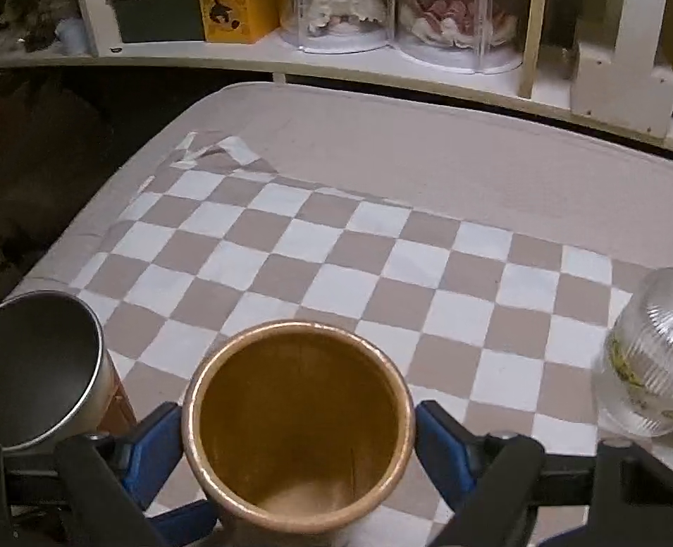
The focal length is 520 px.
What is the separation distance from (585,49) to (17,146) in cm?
85.3

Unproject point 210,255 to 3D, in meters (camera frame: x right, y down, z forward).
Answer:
(-0.094, -0.014, 0.384)

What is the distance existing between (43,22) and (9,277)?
0.720m

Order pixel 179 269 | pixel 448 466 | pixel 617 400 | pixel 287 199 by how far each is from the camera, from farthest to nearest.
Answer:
pixel 287 199
pixel 179 269
pixel 617 400
pixel 448 466

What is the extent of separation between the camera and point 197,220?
411 millimetres

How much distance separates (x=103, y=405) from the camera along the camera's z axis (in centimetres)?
20.3

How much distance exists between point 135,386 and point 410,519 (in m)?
0.184

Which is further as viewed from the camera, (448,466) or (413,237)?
(413,237)

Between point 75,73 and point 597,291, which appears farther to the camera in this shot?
point 75,73

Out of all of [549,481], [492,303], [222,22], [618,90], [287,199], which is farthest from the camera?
[222,22]

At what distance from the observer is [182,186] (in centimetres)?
44.5

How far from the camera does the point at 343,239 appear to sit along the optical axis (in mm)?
391

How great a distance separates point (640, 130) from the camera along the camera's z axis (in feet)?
1.843

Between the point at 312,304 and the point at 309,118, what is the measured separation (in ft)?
1.122

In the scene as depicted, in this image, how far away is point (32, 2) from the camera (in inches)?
39.05

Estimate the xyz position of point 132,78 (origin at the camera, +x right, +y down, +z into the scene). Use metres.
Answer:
(-0.364, -0.355, 0.855)

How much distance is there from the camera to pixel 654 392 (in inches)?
9.65

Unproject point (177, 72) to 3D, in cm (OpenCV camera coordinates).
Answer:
(-26.7, -34.3, 82.1)

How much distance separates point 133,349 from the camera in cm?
32.6

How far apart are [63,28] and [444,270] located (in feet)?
2.819

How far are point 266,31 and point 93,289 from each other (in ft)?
1.922

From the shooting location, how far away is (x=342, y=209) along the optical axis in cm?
41.3

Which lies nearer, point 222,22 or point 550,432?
point 550,432
